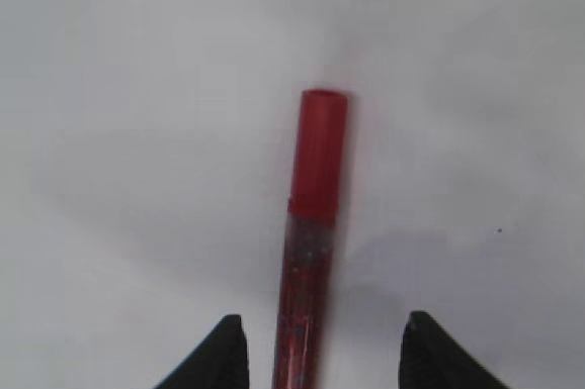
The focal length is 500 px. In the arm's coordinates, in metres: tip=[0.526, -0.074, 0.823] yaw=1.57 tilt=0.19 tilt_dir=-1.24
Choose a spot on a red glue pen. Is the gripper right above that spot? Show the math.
Red glue pen: at (322, 118)
Where the gripper would land: (334, 275)
Offset right in the image ~ -0.005 m
Offset up in the image ~ 0.045 m
Image right, in the arm's axes = (cos(yaw), sin(yaw)) = (cos(1.57), sin(1.57)) = (0.001, 1.000)
Image up, in the arm's axes = (-sin(yaw), cos(yaw)) = (-1.000, 0.001)
Move = offset right * image right + offset up * image up = -0.005 * (0.001, 1.000) + 0.045 * (-1.000, 0.001) = (-0.045, -0.005) m
New position = tip + move = (0.526, -0.074) + (-0.045, -0.005) = (0.481, -0.079) m
Distance to move = sqrt((-0.045)**2 + (-0.005)**2) = 0.045 m
Lined up (within 0.02 m)? 0.045 >= 0.02, so no
